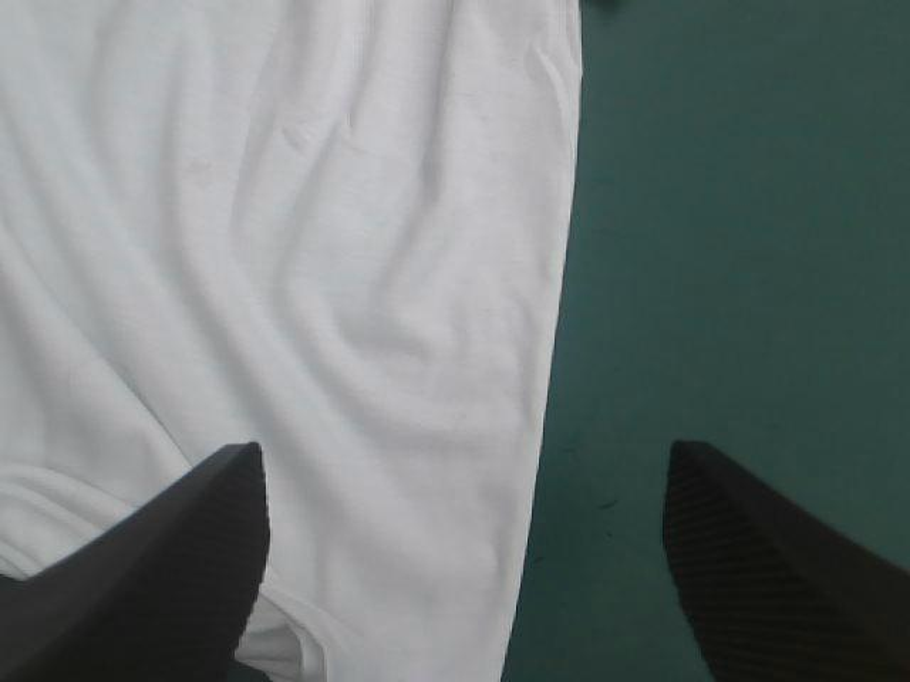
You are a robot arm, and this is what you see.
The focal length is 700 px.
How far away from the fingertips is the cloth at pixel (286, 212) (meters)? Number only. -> 0.188
